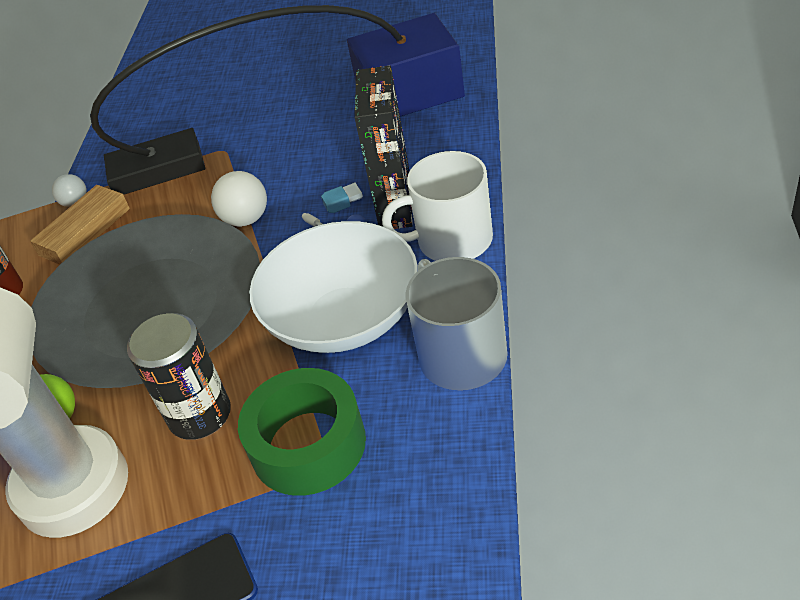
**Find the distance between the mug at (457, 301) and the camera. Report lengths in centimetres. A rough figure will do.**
94

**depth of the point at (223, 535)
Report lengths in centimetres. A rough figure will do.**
82

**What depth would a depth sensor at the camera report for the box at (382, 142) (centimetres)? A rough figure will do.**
99

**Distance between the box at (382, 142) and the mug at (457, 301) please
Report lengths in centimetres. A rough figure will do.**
20

